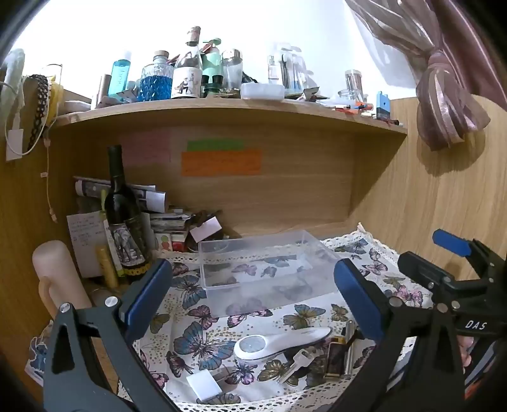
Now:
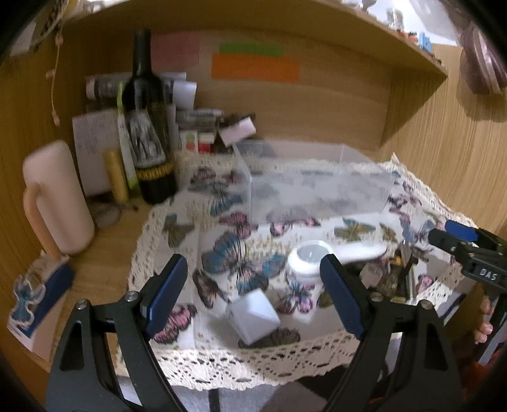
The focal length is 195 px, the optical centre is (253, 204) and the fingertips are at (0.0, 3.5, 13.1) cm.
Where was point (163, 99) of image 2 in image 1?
[138, 210]
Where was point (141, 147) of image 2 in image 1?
[124, 252]
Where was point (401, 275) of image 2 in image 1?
[340, 353]
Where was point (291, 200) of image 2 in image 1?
[251, 291]
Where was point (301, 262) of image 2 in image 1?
[241, 351]
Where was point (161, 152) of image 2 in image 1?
[140, 255]
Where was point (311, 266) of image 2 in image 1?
[251, 353]
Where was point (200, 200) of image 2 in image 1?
[174, 294]
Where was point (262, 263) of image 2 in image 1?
[218, 348]
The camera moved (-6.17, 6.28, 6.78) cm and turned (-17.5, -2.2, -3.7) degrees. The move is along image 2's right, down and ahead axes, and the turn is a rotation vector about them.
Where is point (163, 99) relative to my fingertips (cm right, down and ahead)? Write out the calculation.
Same point in image 1: (138, 210)
Lens distortion: too large to triangulate
Depth by eye ≈ 24.2 cm
Right of the camera ≈ -13.7 cm
Down from the camera ≈ -16.1 cm
Offset = (right, down, depth) − fingertips = (-13.7, -16.1, 24.2) − (0.0, 3.5, 13.1) = (-13.7, -19.6, 11.1) cm
Would closing now pinch that exact spot? no
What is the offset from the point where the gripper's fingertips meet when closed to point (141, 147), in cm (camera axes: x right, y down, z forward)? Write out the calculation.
Same point in image 1: (124, 252)
Lens distortion: too large to triangulate
Depth by eye ≈ 24.5 cm
Right of the camera ≈ -16.6 cm
Down from the camera ≈ -8.4 cm
Offset = (right, down, depth) − fingertips = (-16.6, -8.4, 24.5) − (0.0, 3.5, 13.1) = (-16.6, -11.9, 11.4) cm
Would closing now pinch that exact spot? no
